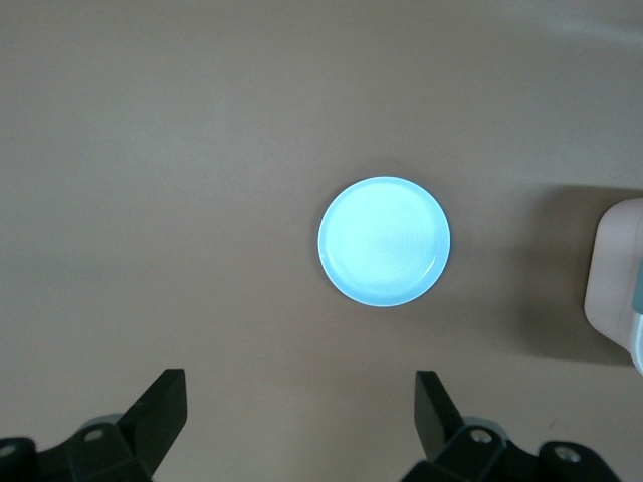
How far back from the lens is pixel (561,438)? 0.595 m
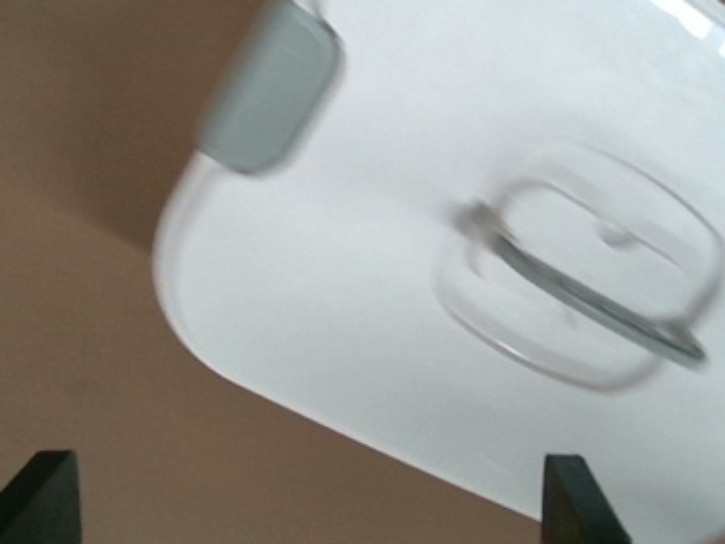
How far back from the lens is pixel (181,303)? 0.318 m
